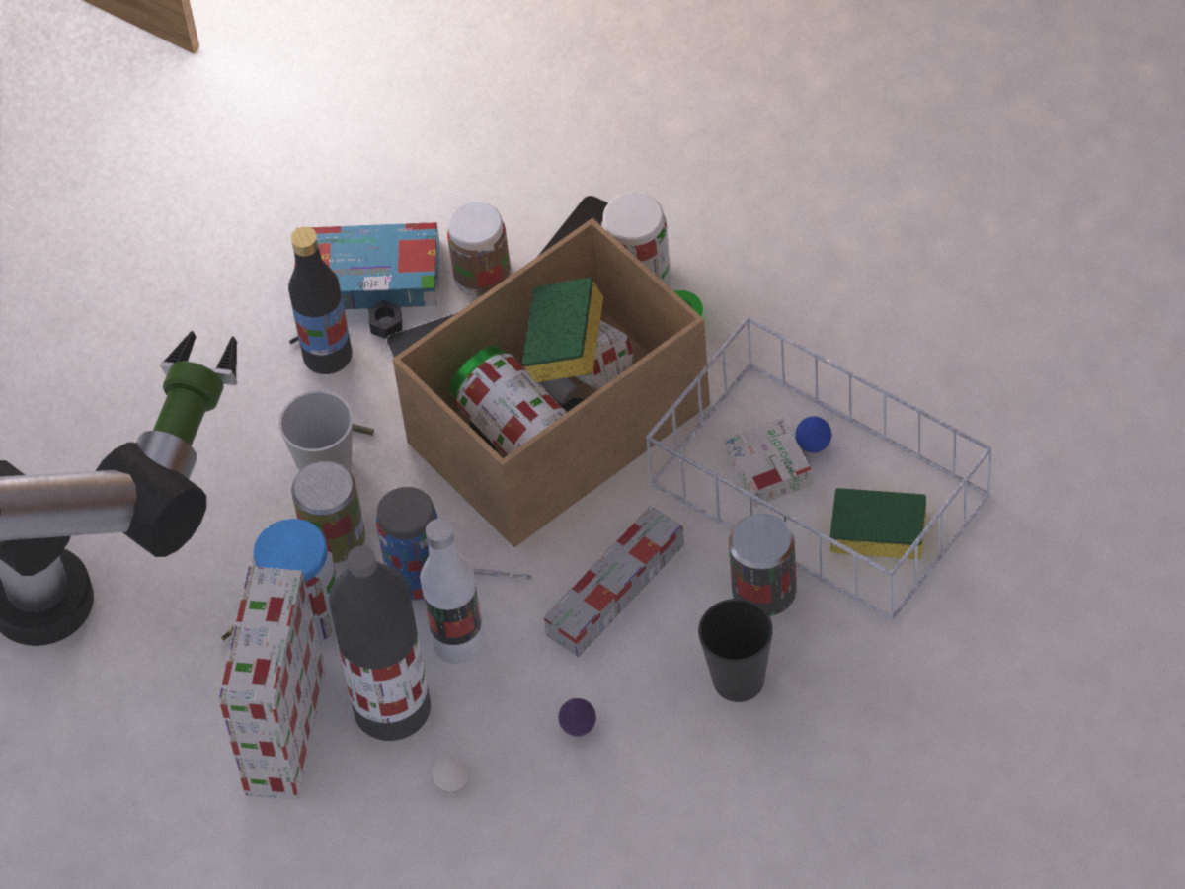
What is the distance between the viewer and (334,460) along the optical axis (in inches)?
180.85

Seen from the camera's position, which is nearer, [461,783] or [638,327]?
[461,783]

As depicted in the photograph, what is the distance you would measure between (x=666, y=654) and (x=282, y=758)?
18.18 inches

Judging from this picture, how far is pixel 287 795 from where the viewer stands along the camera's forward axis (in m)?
4.41

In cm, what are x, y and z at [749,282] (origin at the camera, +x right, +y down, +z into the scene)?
(18.9, -19.5, 478.3)

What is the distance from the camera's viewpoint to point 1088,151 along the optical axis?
486.4 centimetres

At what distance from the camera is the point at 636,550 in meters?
4.53

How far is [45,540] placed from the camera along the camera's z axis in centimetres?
442.0

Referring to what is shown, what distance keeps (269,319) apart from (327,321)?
0.515ft

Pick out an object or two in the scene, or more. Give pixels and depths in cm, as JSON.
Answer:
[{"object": "nut", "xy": [382, 312], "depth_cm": 478.1}, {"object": "sponge", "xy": [878, 522], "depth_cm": 453.3}]

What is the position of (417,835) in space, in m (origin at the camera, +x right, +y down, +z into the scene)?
(-0.194, 0.432, 4.381)

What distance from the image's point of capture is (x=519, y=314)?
465.5 centimetres

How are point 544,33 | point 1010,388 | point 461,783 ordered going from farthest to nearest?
point 544,33, point 1010,388, point 461,783

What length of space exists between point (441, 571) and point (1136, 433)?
0.85m

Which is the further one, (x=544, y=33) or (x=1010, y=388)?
(x=544, y=33)

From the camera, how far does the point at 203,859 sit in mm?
4380

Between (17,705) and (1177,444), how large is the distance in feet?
4.50

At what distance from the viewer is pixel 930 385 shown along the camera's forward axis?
4.68 meters
